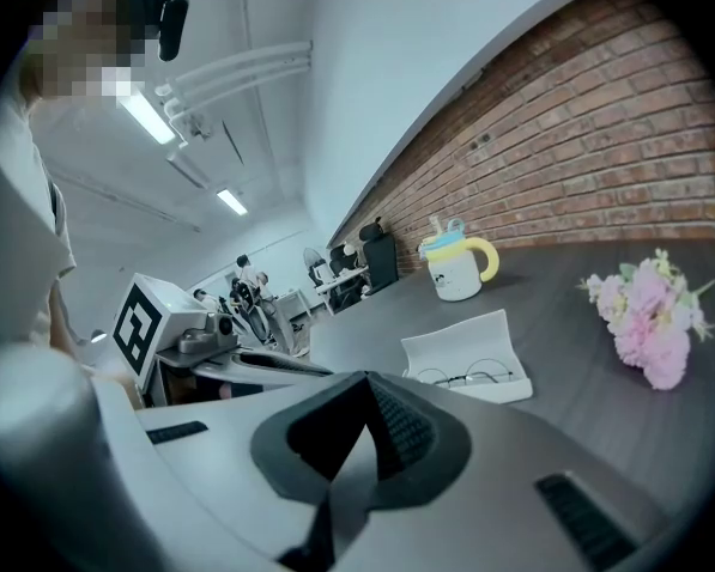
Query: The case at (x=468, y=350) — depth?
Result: 9.0 in
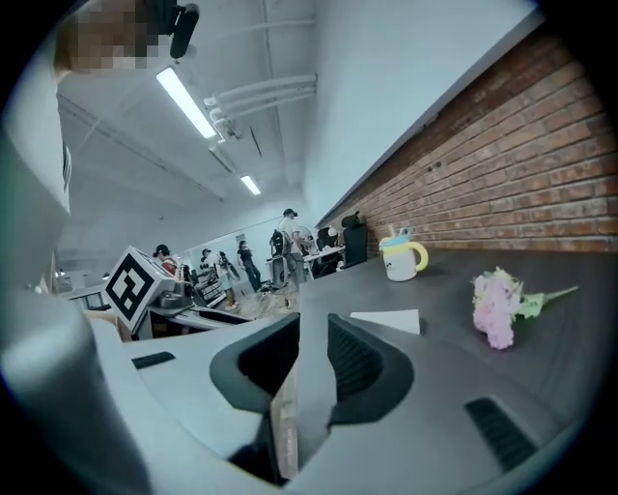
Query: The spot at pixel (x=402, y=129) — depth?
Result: 24.2 in
